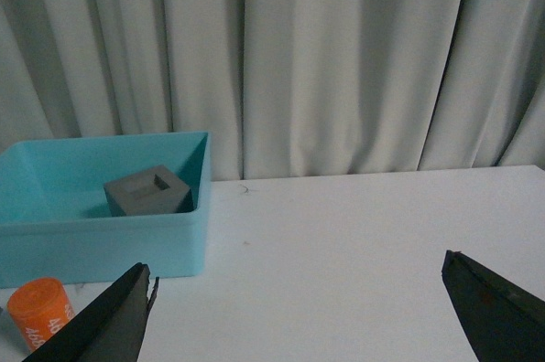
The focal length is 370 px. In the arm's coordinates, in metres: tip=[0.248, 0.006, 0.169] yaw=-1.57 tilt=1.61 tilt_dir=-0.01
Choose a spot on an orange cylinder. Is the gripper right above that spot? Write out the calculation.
Orange cylinder: pixel (42, 313)
Going straight down, the gripper lands: below the picture
Gap right in the picture ≈ -0.200 m
Gap up in the picture ≈ 0.153 m
Picture right, in the arm's axes = (cos(yaw), sin(yaw)) = (cos(-1.57), sin(-1.57)) = (0.001, -1.000)
Picture up, in the arm's axes = (-sin(yaw), cos(yaw)) = (1.000, 0.001)
Move = gap right × picture right + gap up × picture up = -0.200 × (0.001, -1.000) + 0.153 × (1.000, 0.001) = (0.153, 0.200) m
Goal = tip + move = (0.248, 0.006) + (0.153, 0.200) = (0.401, 0.206) m
Length of the move = √(0.153² + 0.200²) = 0.252 m
Lined up (within 0.02 m)? 0.252 ≥ 0.02, so no
